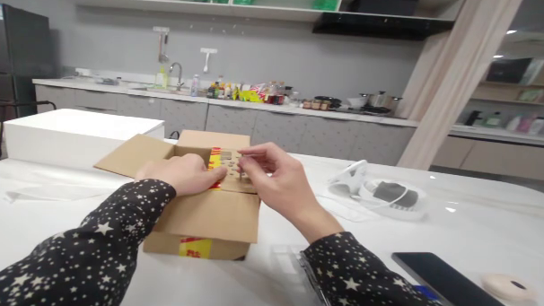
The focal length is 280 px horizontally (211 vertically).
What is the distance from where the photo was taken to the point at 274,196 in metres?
0.346

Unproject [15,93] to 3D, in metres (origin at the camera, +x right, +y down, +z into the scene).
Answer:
(-2.497, -0.774, 2.290)

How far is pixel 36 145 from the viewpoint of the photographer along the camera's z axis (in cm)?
62.0

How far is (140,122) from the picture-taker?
2.410 ft

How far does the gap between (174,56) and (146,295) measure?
9.467 feet

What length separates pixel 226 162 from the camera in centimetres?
47.9

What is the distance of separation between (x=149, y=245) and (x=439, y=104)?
245.7 cm

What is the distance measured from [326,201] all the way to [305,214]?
424mm

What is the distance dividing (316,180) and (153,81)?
2.510 m

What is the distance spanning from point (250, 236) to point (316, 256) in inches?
2.94

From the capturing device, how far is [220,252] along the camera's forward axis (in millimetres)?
421

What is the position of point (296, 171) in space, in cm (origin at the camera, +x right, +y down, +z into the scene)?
(2.7, 2.8, 35.3)

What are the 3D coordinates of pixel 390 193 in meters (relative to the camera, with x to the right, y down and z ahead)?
(0.256, 0.118, 0.708)

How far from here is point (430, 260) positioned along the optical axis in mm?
541

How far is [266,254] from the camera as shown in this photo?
0.459 m

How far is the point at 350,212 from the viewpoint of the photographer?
69.9 centimetres

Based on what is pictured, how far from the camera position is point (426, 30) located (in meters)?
2.470
